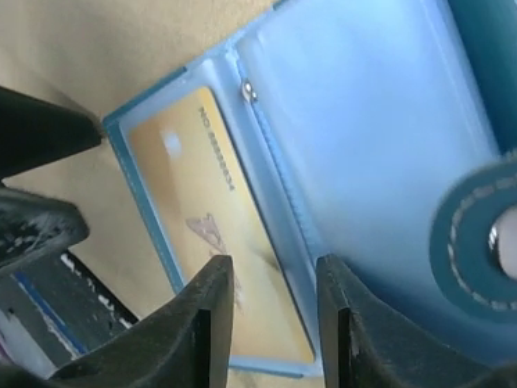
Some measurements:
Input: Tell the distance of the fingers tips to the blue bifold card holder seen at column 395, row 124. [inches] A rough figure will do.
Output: 2 in
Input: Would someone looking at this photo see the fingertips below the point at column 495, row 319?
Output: no
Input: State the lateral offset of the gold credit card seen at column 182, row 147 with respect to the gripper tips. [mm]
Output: left by 28 mm
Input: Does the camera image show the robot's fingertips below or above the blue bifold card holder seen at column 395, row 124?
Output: below
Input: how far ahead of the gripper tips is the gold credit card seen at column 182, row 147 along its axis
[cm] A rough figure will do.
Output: 4 cm
